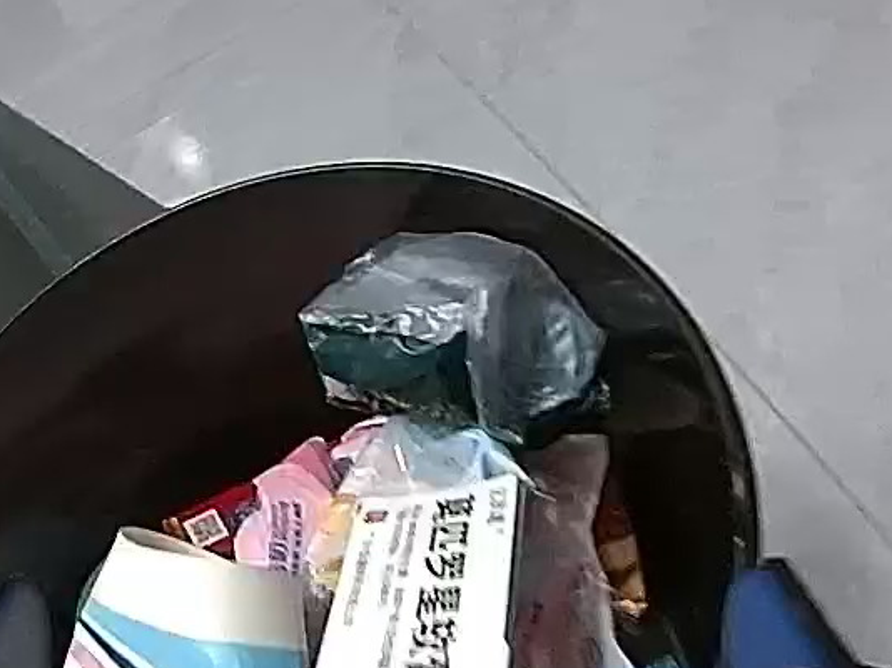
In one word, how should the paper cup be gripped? gently
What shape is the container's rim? round
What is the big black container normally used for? holding rubbish
What size is the crumpled grey-green plastic bag seen at (x=453, y=334) along its longest edge in inches? 3.0 in
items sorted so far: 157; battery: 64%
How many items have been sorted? 157 items
camera to the crumpled grey-green plastic bag seen at (x=453, y=334) distance pls
(Unit: inches) 9.4 in
